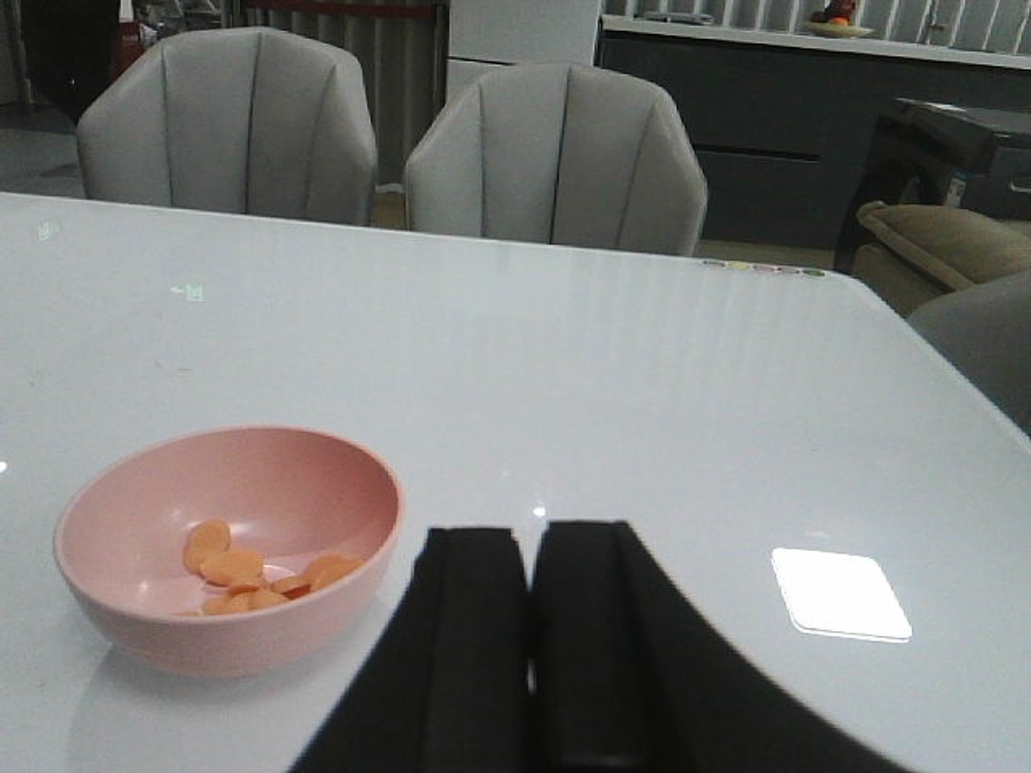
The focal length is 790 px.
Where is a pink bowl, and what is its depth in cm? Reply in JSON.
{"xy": [302, 495], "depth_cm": 39.4}
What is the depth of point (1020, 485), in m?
0.522
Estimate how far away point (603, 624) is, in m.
0.095
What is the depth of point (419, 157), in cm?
122.0
